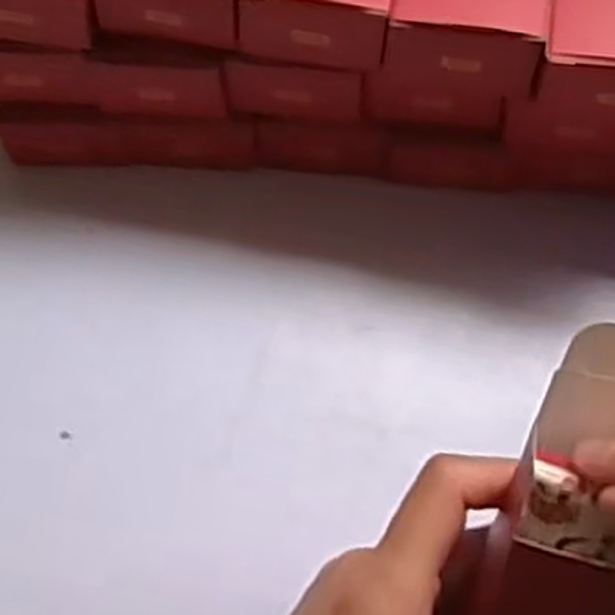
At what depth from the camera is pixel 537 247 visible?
16.35 inches

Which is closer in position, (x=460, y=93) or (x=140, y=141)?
(x=460, y=93)

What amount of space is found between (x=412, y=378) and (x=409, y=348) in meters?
0.013

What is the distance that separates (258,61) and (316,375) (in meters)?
0.117

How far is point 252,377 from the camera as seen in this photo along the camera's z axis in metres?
0.383

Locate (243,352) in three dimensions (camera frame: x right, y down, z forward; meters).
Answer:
(-0.024, 0.017, 0.388)

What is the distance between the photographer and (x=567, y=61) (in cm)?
32.5

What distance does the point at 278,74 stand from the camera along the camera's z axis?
1.234 ft

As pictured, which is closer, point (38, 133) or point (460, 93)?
point (460, 93)

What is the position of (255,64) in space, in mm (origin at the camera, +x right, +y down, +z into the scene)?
(-19, -89, 372)

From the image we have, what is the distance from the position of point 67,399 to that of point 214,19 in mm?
148

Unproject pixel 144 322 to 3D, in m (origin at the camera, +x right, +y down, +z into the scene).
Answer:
(-0.063, 0.006, 0.393)

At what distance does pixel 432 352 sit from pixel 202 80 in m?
0.133

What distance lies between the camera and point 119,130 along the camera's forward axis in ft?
1.323

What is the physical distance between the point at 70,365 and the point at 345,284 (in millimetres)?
110

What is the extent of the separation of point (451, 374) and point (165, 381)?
0.106 meters

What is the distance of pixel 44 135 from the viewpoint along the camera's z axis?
40.9 cm

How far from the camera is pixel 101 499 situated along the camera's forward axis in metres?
0.366

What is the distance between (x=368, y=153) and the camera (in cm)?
40.6

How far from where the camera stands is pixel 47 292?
0.398 meters

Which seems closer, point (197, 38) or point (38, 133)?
point (197, 38)
